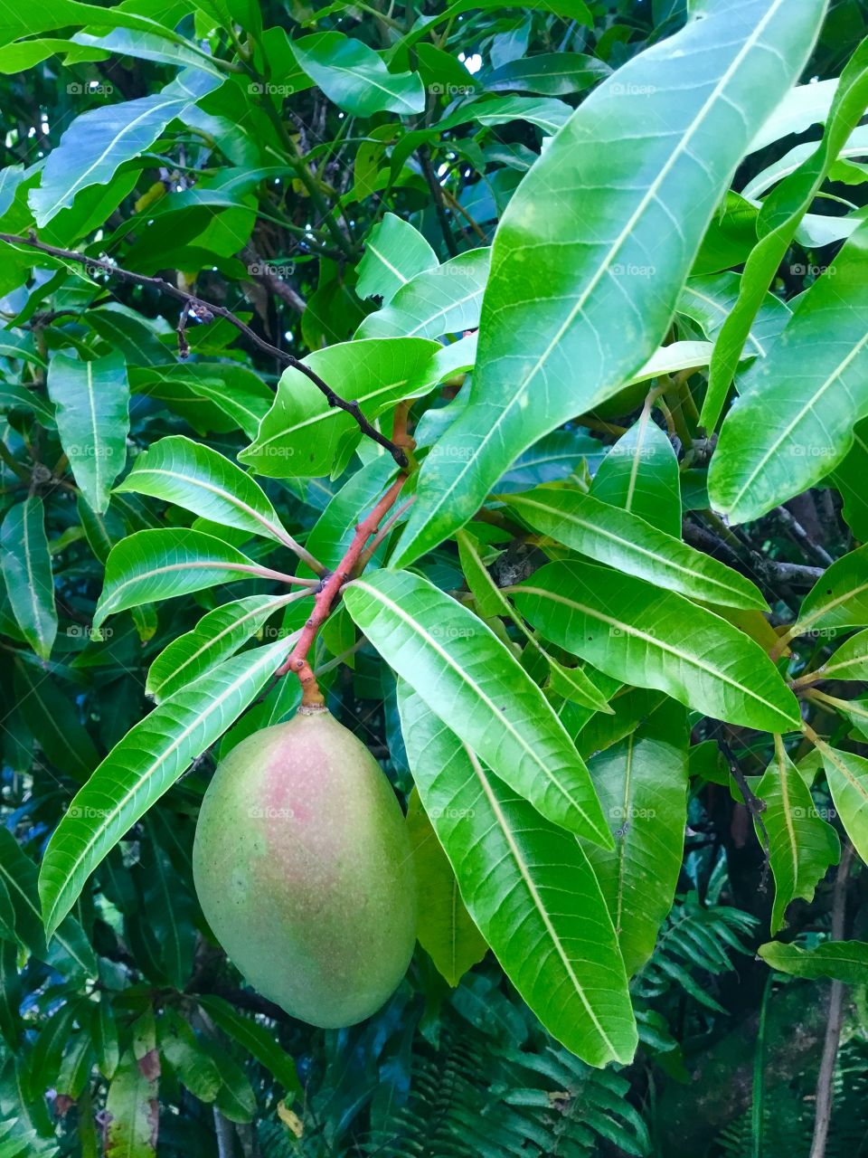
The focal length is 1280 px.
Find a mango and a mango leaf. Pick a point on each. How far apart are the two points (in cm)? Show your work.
Mango: at (306, 869), depth ≈ 45.1 cm
Mango leaf: at (523, 890), depth ≈ 44.6 cm
Gap across the image ≈ 7.6 cm
Depth gap = 45.1 - 44.6 = 0.5 cm
Distance = √(gap across the image² + depth gap²) = √(7.6² + 0.5²) = 7.6 cm
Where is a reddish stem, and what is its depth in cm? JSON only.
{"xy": [333, 595], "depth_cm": 48.2}
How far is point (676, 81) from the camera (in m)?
0.362
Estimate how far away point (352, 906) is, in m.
0.454
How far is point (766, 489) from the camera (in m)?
0.399
